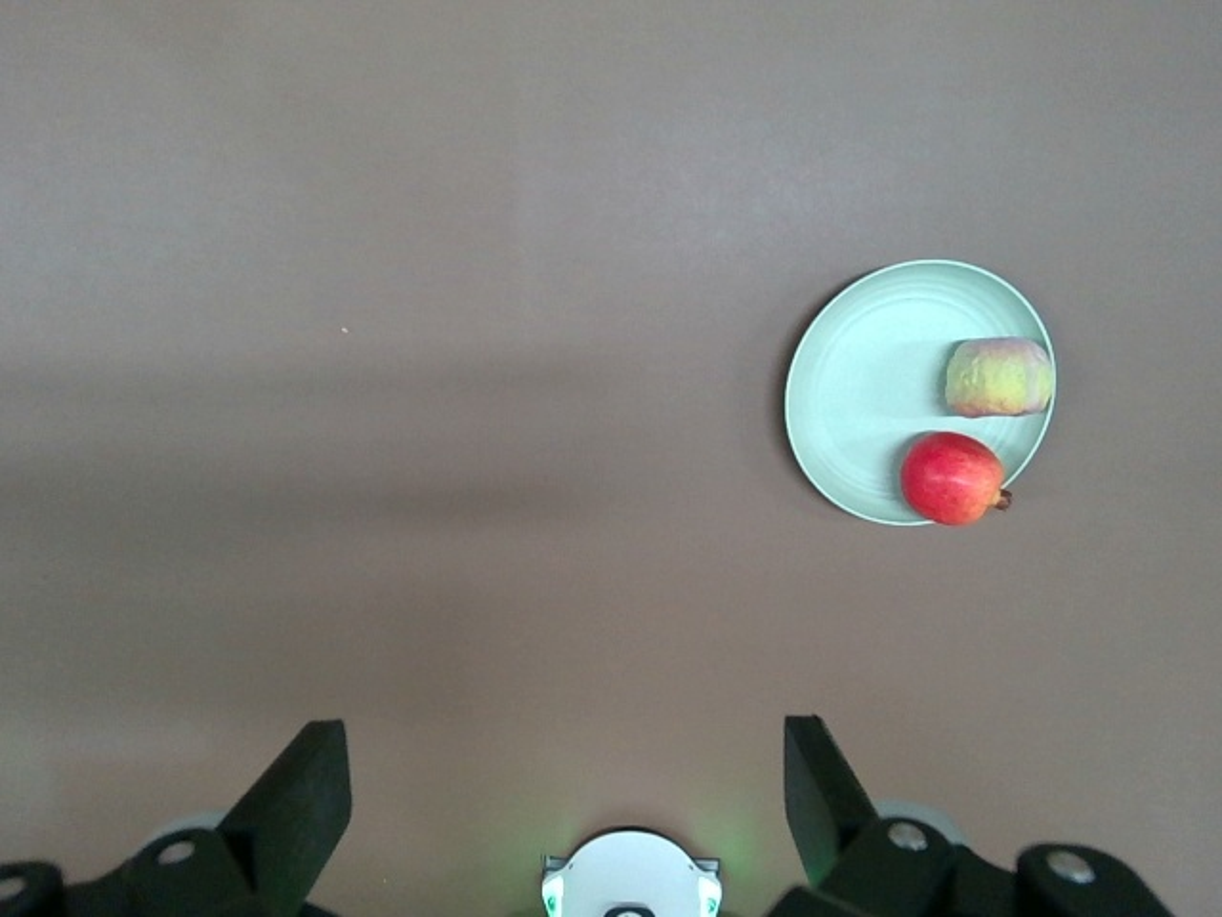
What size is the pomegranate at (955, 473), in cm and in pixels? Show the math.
True size: about 7.4 cm
Endpoints: (955, 434), (955, 524)
Size in the image = 524 - 434 = 90 px
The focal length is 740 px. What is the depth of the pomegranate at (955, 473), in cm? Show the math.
Distance from the camera = focal length * true size / size in the image = 740 * 7.4 / 90 = 60.8 cm
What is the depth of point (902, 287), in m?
0.61
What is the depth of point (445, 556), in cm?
69.2
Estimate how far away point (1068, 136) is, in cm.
58.0
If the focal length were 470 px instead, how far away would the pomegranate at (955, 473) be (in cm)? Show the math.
Distance from the camera = focal length * true size / size in the image = 470 * 7.4 / 90 = 38.6 cm
